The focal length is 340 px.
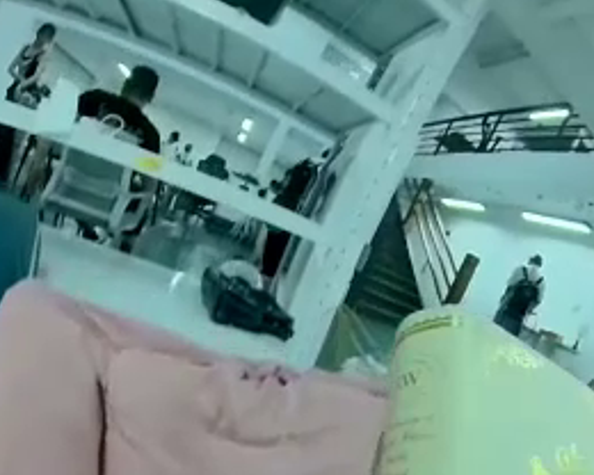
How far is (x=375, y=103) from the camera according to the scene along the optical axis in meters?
1.07

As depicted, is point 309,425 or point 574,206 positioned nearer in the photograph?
point 309,425

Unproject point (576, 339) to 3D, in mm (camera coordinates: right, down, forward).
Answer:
(3289, 1079, 3084)

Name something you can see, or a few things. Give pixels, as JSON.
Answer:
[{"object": "book", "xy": [487, 451]}]

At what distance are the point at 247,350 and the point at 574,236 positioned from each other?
461.2 cm

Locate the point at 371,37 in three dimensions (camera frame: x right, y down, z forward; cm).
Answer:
(25.2, -87.7, 149.7)

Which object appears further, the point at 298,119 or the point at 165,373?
the point at 298,119

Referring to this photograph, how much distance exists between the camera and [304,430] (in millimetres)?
400

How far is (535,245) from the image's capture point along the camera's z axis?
13.808 feet

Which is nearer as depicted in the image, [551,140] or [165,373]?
[165,373]

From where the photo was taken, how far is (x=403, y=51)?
1489 mm

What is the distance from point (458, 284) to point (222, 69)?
3566mm

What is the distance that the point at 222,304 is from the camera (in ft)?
3.70

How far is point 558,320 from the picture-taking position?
11.224 ft

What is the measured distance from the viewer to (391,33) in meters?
1.37

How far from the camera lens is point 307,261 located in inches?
56.16

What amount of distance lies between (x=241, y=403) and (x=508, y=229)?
548.4 cm

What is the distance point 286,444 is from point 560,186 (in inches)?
181.96
